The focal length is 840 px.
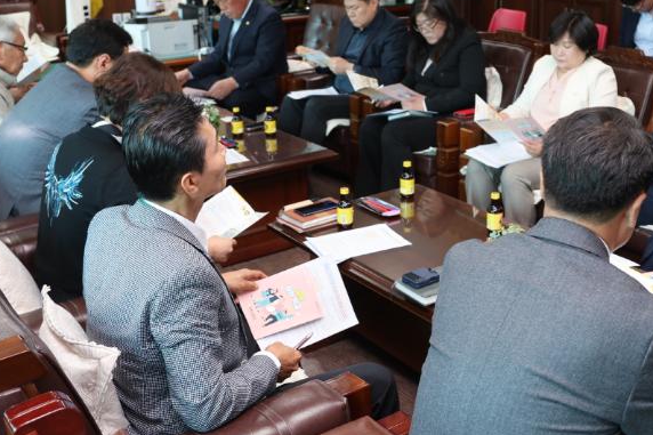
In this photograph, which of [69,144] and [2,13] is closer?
[69,144]

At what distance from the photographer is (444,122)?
386cm

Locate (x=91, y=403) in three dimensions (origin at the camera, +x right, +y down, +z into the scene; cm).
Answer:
(-41, 33, 160)

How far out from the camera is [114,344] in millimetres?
1718

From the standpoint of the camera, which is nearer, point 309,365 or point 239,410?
point 239,410

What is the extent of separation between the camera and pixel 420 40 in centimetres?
457

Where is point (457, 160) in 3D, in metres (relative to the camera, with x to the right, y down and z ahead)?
(0.62, -0.27, 3.90)

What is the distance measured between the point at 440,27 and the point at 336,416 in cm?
288

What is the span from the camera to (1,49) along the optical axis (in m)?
3.48

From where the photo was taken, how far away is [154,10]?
6.20 meters

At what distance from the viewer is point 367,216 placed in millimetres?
3049

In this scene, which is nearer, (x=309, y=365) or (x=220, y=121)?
(x=309, y=365)

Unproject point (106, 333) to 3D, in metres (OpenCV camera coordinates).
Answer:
(-0.42, 0.22, 1.73)

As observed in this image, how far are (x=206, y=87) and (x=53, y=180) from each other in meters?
2.95

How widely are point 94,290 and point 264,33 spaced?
340 centimetres

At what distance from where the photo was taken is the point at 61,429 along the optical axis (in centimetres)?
126

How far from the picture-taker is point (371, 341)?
9.92 feet

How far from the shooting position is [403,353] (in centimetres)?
285

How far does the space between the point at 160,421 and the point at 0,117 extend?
2.16 meters

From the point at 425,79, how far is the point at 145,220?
2967mm

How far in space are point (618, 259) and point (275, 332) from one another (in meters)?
0.95

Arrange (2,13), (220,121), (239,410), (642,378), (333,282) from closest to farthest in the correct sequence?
(642,378)
(239,410)
(333,282)
(220,121)
(2,13)

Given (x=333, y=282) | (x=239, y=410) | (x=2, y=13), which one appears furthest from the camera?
(x=2, y=13)
